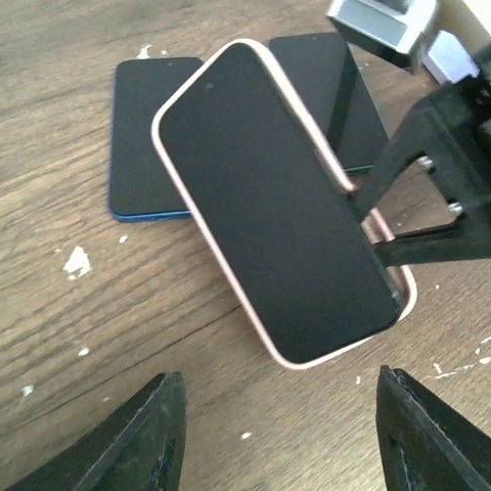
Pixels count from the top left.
width across the phone at x=253, y=168 = 3 inches.
the phone at x=253, y=168 depth (from camera) = 7 inches.
the phone at x=253, y=168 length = 6 inches.
